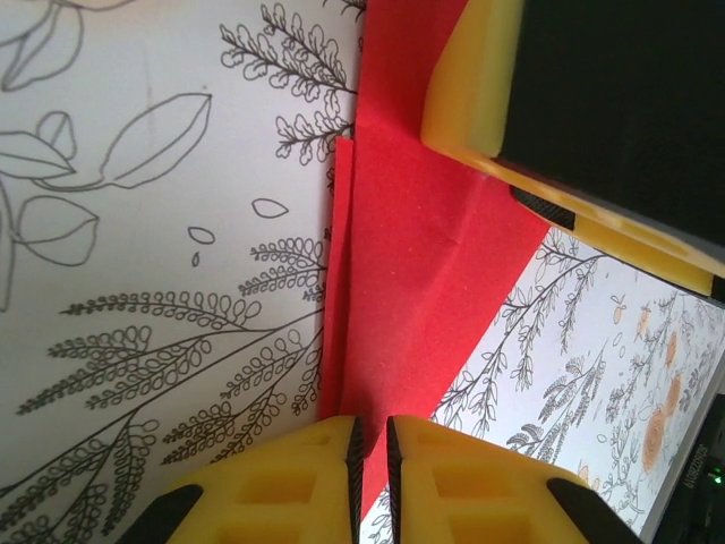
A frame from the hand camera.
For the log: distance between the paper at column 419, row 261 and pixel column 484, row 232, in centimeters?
As the crow flies, the paper at column 419, row 261 to pixel column 484, row 232 is 2.7 centimeters.
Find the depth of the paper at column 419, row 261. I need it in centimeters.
The distance between the lens and the paper at column 419, row 261 is 10.1 centimeters.
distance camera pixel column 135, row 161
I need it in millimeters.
Pixel column 135, row 161 has a depth from the camera of 63 millimeters.
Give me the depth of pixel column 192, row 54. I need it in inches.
Measured from the camera, pixel column 192, row 54 is 2.6 inches away.
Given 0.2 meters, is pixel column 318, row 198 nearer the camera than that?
yes
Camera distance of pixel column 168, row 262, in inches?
Looking through the camera, pixel column 168, row 262 is about 2.7 inches away.
